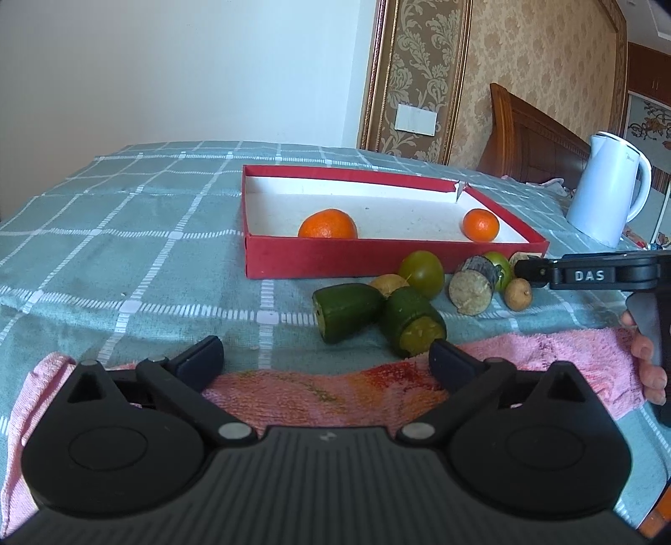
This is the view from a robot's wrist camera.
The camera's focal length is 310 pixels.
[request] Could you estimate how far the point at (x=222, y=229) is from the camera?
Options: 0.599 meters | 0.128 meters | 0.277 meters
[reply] 0.277 meters
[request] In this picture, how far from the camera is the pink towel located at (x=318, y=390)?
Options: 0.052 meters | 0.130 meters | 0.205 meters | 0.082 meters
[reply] 0.130 meters
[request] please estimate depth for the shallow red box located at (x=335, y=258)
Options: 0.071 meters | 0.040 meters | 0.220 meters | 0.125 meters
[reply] 0.220 meters
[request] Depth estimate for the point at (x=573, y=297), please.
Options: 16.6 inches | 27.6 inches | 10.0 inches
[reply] 10.0 inches
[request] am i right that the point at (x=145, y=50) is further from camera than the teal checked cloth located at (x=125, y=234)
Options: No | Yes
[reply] Yes
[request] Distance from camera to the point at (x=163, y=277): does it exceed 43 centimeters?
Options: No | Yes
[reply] No
